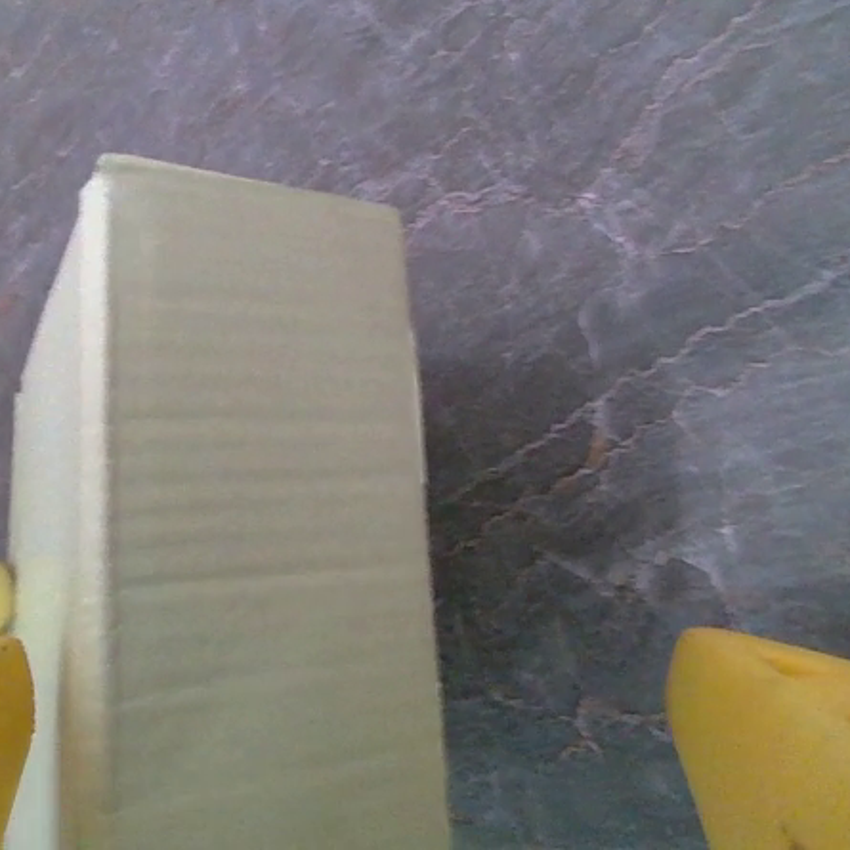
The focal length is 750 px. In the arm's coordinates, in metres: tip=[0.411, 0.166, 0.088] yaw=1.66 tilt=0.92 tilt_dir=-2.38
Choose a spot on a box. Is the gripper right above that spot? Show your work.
Box: at (241, 545)
Where the gripper would land: (346, 666)
Error right in the image ~ -0.001 m
Error up in the image ~ 0.015 m
Image right, in the arm's axes = (cos(yaw), sin(yaw)) = (cos(1.66), sin(1.66)) = (-0.089, 0.996)
Image up, in the arm's axes = (-sin(yaw), cos(yaw)) = (-0.996, -0.089)
Move = error right * image right + error up * image up = -0.001 * (-0.089, 0.996) + 0.015 * (-0.996, -0.089) = (-0.015, -0.002) m
New position = tip + move = (0.411, 0.166) + (-0.015, -0.002) = (0.396, 0.164) m
Distance to move = sqrt((-0.015)**2 + (-0.002)**2) = 0.015 m
Lined up (within 0.02 m)? 0.015 < 0.02, so yes
